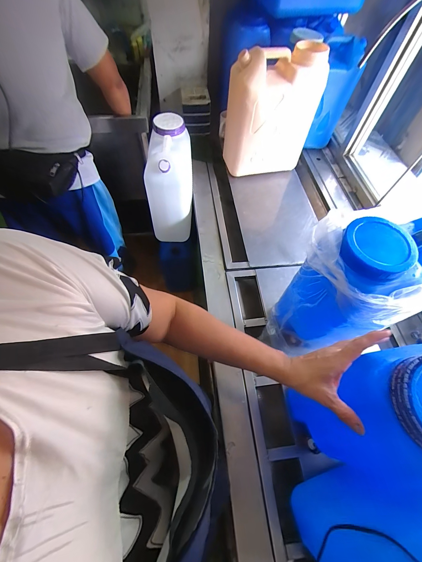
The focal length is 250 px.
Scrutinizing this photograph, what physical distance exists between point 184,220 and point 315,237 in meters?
0.715

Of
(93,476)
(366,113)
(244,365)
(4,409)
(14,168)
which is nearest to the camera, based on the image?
(4,409)

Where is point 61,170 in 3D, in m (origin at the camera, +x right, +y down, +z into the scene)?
(-0.461, -0.342, 0.762)

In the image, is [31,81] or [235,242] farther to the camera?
[235,242]

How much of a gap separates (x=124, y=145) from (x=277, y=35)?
2.862 ft

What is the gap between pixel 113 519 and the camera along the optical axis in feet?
0.583

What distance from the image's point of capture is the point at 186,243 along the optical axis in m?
1.204

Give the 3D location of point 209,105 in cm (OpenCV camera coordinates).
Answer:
(-0.6, -88.7, 124.7)

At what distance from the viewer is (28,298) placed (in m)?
0.178

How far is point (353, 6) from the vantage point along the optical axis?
1.071m

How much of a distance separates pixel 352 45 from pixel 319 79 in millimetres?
375

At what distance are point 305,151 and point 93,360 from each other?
58.72 inches

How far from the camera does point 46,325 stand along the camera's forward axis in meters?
0.182

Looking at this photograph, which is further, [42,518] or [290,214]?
[290,214]

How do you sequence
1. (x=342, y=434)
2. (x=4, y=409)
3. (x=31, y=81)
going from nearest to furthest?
(x=4, y=409)
(x=342, y=434)
(x=31, y=81)

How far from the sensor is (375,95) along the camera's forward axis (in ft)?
3.327

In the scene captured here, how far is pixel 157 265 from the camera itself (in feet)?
4.105

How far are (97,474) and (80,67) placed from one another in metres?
1.046

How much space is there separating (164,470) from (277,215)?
101.4 centimetres

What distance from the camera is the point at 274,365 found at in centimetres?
37.9

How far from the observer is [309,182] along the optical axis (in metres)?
1.270

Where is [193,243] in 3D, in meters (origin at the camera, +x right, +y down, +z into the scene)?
(-0.087, -0.184, 1.202)

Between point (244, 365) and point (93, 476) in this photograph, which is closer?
point (93, 476)
